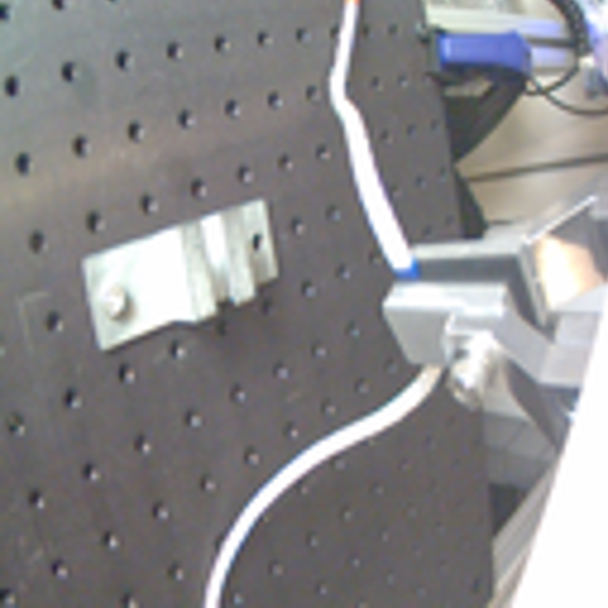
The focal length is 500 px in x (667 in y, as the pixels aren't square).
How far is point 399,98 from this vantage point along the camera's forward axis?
298mm

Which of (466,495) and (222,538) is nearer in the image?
(222,538)

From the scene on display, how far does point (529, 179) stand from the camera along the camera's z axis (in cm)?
102.7

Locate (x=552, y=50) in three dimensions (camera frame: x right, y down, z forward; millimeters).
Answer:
(256, -195, 451)

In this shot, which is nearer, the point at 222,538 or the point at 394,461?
the point at 222,538

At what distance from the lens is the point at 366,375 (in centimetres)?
28.3

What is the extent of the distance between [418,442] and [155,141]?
20.9cm

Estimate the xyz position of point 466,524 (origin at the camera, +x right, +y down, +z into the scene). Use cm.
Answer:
(12.0, 12.2, 34.5)

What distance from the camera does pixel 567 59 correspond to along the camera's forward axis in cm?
46.0

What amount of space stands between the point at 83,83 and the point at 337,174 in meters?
0.137

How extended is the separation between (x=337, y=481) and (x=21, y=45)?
225 mm

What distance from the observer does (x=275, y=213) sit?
247 mm

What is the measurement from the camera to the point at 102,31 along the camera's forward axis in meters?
0.194

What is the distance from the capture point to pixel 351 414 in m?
0.277

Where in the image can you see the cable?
(371, 165)

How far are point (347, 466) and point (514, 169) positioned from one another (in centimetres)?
94.5

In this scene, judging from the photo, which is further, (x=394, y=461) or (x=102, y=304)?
(x=394, y=461)

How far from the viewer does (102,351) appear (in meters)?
0.198
